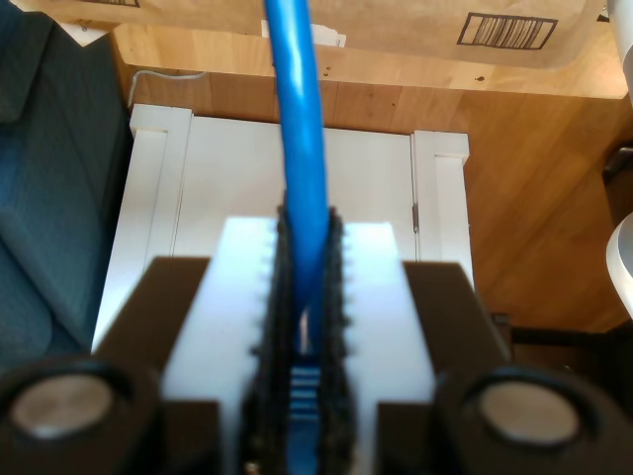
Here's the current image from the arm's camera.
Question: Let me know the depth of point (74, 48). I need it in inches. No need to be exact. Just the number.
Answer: 53

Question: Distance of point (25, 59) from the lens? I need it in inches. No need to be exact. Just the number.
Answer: 43

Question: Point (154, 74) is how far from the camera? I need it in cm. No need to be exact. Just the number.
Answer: 188

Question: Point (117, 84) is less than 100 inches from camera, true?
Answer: yes

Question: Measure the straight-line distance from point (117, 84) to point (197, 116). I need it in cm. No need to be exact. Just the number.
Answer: 33

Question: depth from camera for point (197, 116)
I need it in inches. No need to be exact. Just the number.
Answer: 80

